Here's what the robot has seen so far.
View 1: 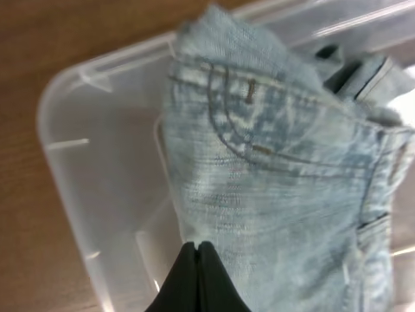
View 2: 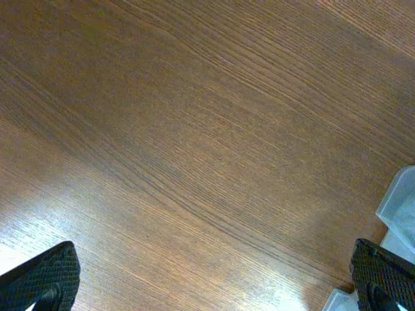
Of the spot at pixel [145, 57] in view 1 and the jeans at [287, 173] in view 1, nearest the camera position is the spot at pixel [145, 57] in view 1.
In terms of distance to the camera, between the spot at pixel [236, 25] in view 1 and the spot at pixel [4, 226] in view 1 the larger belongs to the spot at pixel [4, 226] in view 1.
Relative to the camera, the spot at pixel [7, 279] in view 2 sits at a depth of 7cm.
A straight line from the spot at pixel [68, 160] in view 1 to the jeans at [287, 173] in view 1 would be 13cm long.
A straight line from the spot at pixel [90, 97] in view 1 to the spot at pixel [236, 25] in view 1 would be 8cm long.
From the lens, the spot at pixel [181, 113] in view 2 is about 32cm away.
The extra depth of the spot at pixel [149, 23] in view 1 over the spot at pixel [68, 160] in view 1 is 10cm.
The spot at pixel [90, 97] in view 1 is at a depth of 14cm.
